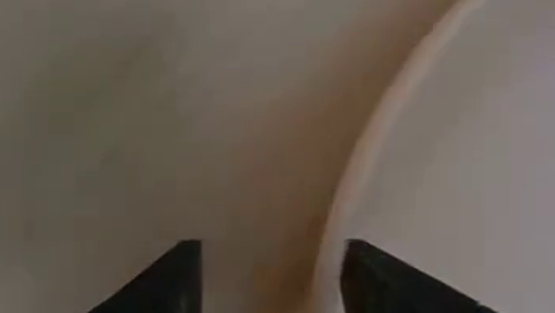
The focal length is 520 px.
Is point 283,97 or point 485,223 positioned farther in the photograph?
point 485,223

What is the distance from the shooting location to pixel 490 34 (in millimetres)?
125

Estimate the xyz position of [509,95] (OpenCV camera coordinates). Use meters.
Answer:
(0.055, -0.014, 0.130)

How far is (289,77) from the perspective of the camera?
11.4cm

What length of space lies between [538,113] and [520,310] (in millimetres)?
52

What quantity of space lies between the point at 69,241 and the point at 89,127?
0.079 ft

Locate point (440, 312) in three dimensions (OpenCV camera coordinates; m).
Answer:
(0.022, 0.022, 0.074)

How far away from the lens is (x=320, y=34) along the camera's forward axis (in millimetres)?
115

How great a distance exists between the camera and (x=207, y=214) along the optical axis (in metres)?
0.111

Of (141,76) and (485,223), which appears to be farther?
(485,223)

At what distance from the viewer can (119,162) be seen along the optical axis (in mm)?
104

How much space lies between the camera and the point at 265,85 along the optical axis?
0.368 feet

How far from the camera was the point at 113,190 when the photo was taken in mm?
104

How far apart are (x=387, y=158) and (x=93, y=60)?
0.067 metres

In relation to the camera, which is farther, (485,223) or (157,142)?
(485,223)

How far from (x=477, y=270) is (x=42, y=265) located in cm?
10.4

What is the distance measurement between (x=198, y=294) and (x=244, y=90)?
4.3cm

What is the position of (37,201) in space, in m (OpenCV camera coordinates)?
(-0.048, 0.009, 0.100)

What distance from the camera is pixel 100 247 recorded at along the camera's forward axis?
0.345 ft

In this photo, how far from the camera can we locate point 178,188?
10.8 centimetres
